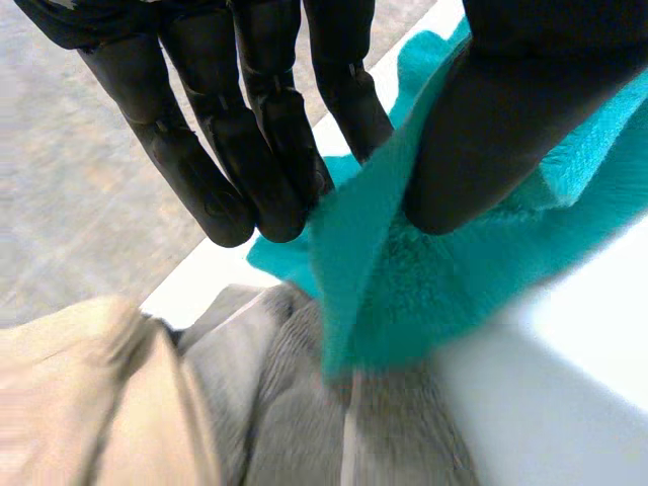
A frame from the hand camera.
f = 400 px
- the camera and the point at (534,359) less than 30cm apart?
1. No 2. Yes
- 2
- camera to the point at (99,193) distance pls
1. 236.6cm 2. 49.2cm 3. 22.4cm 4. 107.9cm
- 2
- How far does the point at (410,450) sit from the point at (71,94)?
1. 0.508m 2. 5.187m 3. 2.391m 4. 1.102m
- 1
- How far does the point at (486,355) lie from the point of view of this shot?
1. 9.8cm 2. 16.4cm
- 2
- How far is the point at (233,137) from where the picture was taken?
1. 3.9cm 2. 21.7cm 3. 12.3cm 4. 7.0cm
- 3
